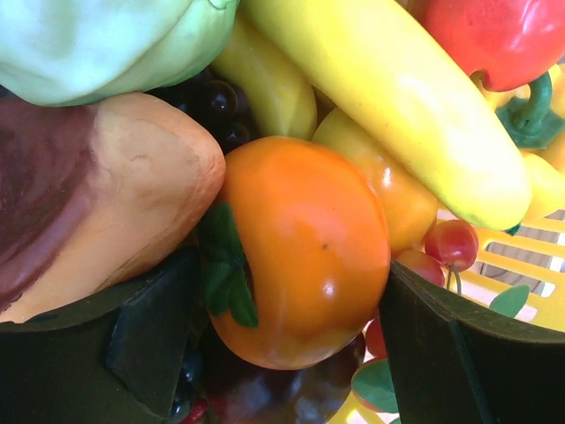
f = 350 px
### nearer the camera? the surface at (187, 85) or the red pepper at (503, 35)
the red pepper at (503, 35)

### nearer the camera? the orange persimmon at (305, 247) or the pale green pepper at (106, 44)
the pale green pepper

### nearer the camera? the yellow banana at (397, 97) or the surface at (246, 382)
the yellow banana at (397, 97)

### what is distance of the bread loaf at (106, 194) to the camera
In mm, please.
91 millimetres

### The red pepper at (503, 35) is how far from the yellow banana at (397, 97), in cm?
4.0 centimetres

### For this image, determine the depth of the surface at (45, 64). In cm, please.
7.3 centimetres

